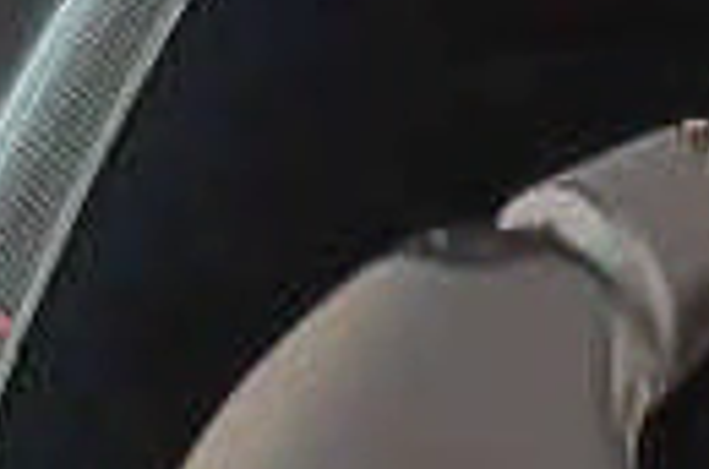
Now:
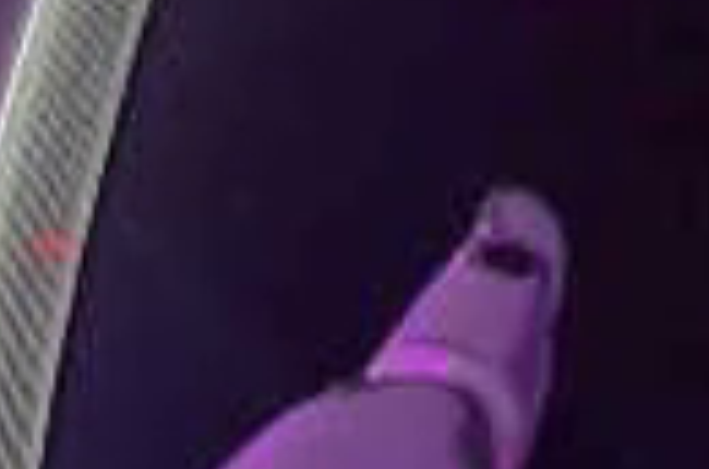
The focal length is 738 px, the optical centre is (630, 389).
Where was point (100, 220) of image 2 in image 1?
[43, 317]
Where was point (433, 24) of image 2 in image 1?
[397, 203]
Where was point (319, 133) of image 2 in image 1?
[274, 284]
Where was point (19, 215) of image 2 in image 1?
out of view
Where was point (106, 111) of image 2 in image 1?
[65, 211]
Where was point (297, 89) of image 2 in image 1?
[257, 237]
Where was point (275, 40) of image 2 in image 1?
[242, 185]
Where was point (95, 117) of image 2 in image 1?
[54, 213]
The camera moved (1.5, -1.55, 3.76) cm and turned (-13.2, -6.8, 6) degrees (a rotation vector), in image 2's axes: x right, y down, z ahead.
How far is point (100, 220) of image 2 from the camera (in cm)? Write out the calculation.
Same point in image 1: (43, 317)
Lens distortion: too large to triangulate
Depth ≈ 114.8 cm
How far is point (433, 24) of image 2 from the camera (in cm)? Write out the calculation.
Same point in image 1: (397, 203)
Lens distortion: too large to triangulate
Depth ≈ 78.7 cm
